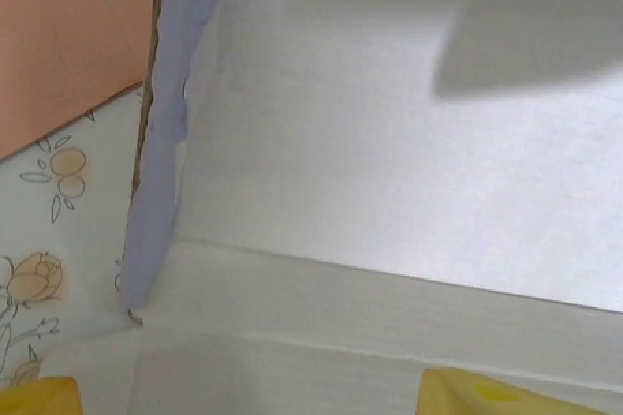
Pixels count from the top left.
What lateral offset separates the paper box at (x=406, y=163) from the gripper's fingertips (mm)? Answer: Around 46 millimetres right.
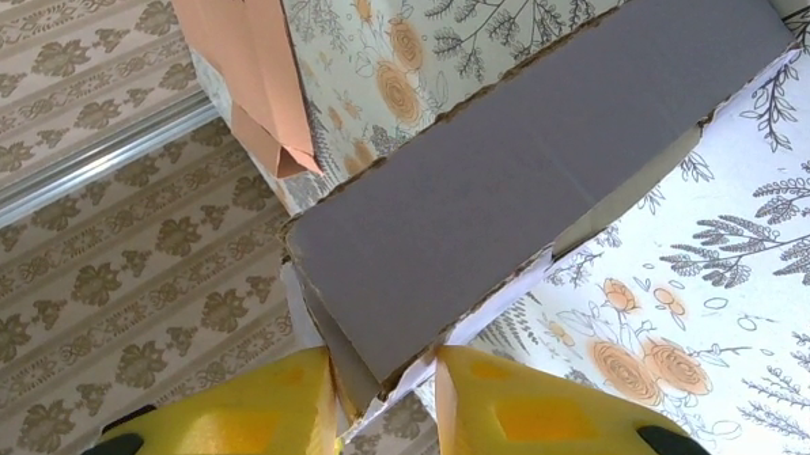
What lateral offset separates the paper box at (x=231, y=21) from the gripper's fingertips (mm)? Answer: Around 126 millimetres left.
